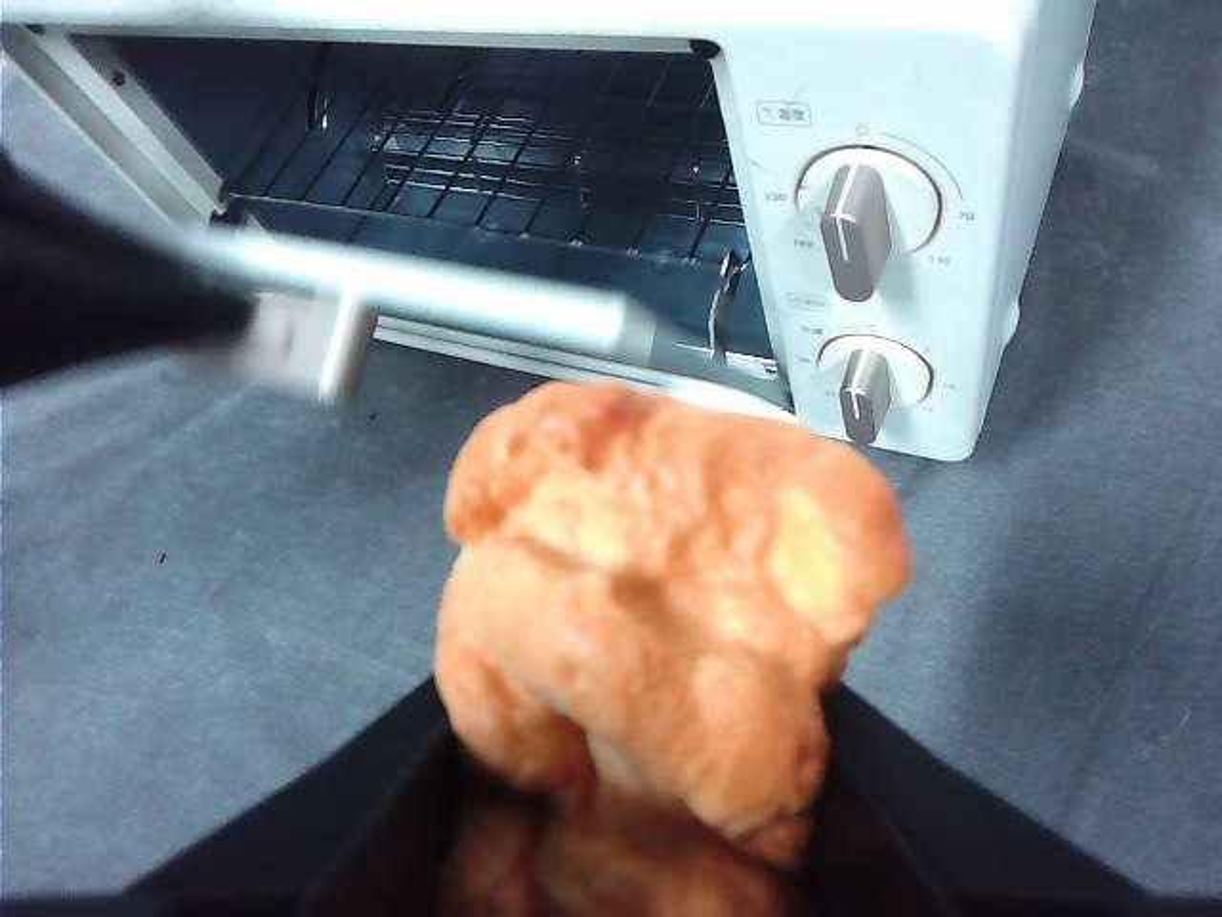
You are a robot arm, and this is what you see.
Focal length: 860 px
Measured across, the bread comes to 4.5 centimeters.
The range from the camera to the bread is 9.3 centimeters.
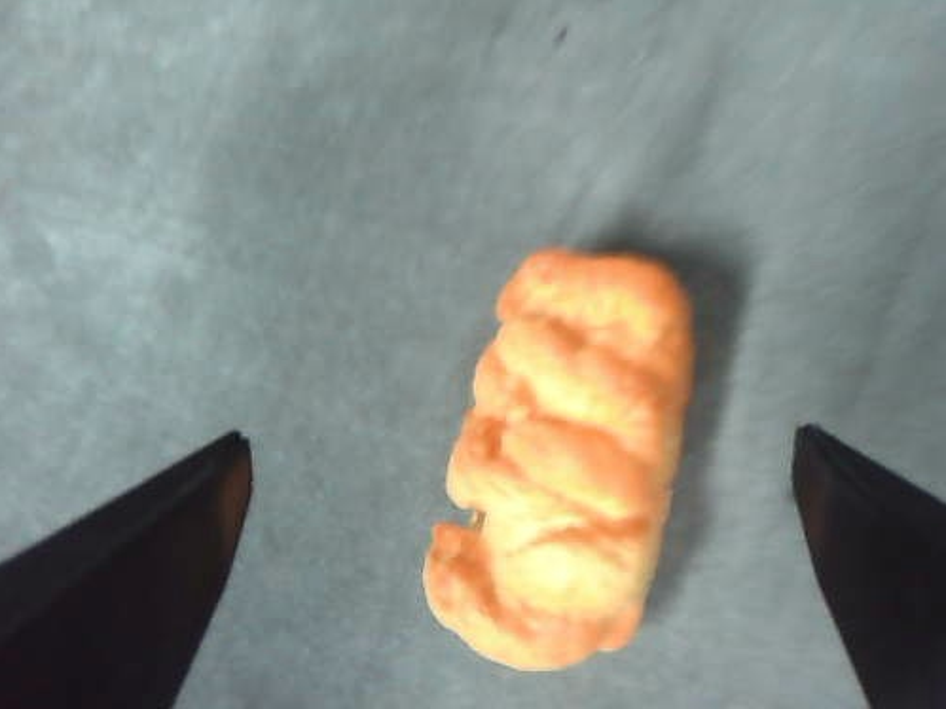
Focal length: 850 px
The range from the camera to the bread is 20.6 centimeters.
